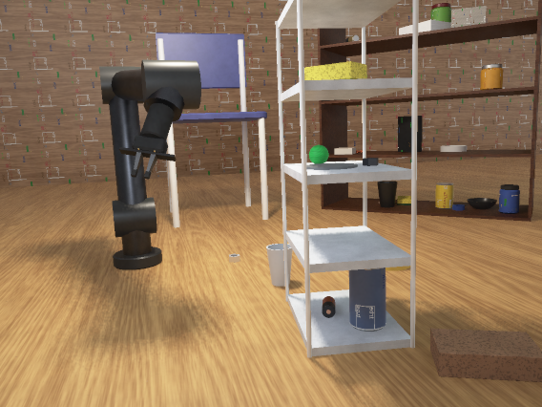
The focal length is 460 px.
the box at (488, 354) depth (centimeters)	68
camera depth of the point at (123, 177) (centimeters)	132
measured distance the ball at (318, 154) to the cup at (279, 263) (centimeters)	33
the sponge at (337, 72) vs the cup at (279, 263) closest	sponge
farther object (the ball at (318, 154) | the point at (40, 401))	ball at (318, 154)
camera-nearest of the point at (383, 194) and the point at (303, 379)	point at (303, 379)
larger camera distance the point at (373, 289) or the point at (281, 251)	point at (281, 251)
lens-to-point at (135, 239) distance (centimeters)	133
